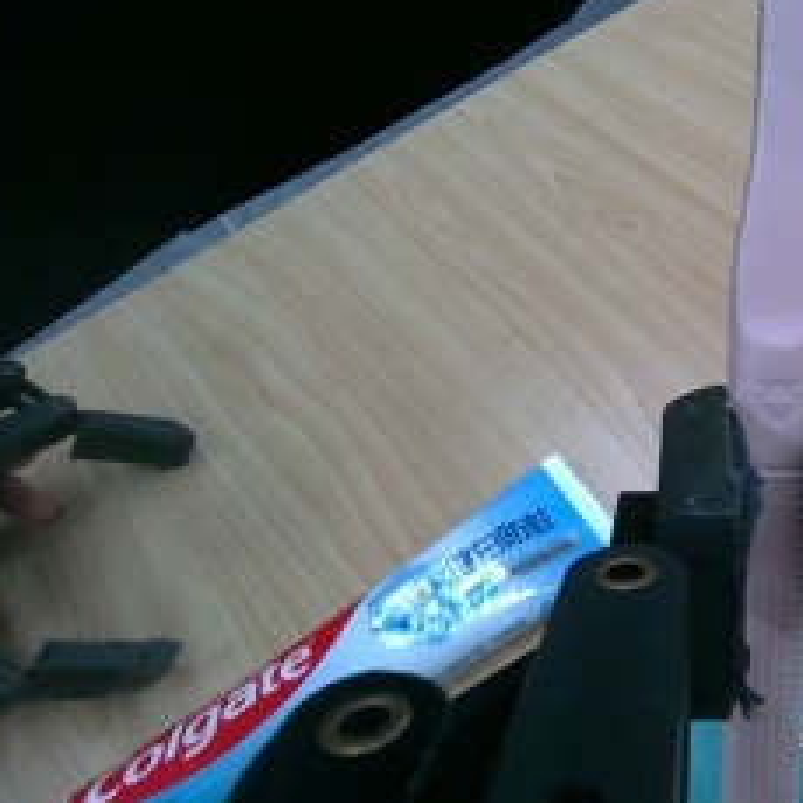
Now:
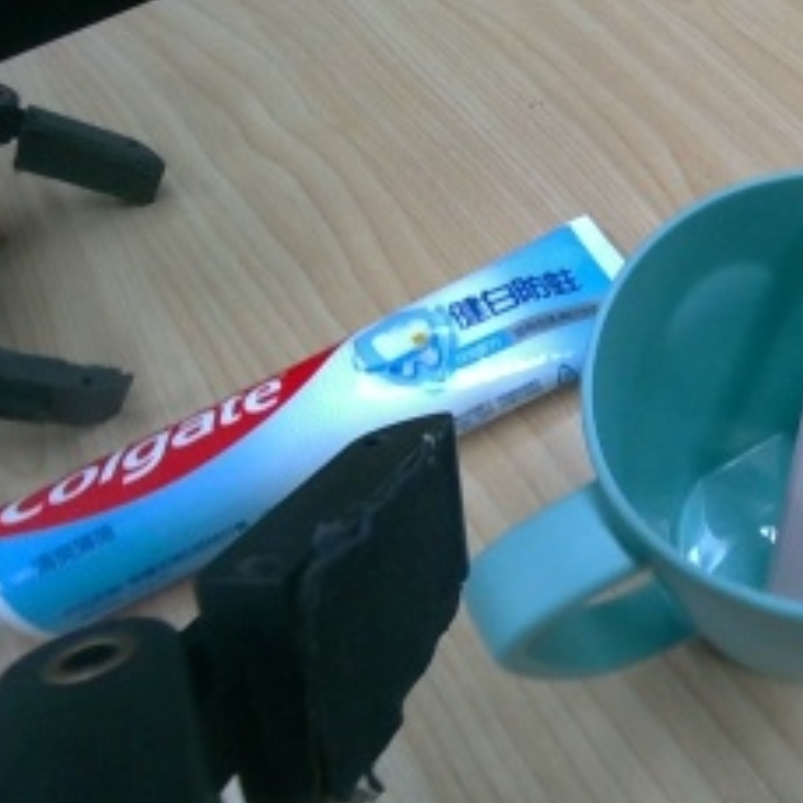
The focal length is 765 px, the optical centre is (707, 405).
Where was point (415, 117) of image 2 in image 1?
[405, 363]
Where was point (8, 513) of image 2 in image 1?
[91, 797]
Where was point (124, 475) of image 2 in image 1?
[185, 751]
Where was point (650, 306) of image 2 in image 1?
hidden
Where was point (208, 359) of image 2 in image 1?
[243, 611]
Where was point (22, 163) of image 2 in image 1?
[78, 452]
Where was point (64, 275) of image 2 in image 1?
[115, 540]
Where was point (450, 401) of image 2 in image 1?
[453, 647]
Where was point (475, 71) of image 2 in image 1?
[453, 315]
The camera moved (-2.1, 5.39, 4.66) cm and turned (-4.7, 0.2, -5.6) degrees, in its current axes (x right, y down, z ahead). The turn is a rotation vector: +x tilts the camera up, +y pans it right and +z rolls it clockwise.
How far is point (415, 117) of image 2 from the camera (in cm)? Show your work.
Match in image 1: (405, 363)
Lens distortion: small
Corrected for the turn = (405, 363) rotated by (4.7, -0.2, 5.6) degrees = (408, 270)
Parallax in y = 270 - 117 = 153 px
Pixels from centre = 270 - 405 = -135 px
Depth = (focal length * move down - pixels from centre * move ahead) / parallax = (765 * 5.39 - (-135) * 4.66) / 153 = (4123.35 - (-629.1)) / 153 = 4752.45 / 153 = 31.1 cm
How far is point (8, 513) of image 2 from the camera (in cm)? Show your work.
Match in image 1: (91, 797)
Lens distortion: small
Corrected for the turn = (91, 797) rotated by (4.7, -0.2, 5.6) degrees = (77, 663)
Parallax in y = 663 - 513 = 150 px
Pixels from centre = 663 - 405 = 258 px
Depth = (focal length * move down - pixels from centre * move ahead) / parallax = (765 * 5.39 - 258 * 4.66) / 150 = (4123.35 - 1202.28) / 150 = 2921.07 / 150 = 19.5 cm
